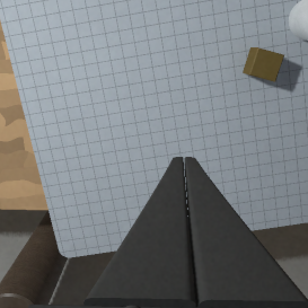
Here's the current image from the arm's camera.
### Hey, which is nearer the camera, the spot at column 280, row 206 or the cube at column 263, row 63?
the cube at column 263, row 63

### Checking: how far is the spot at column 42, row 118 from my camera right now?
46.4 cm

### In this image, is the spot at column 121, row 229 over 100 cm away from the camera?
no

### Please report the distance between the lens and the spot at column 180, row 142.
47.3 cm

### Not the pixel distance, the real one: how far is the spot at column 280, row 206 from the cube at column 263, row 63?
22.3 cm

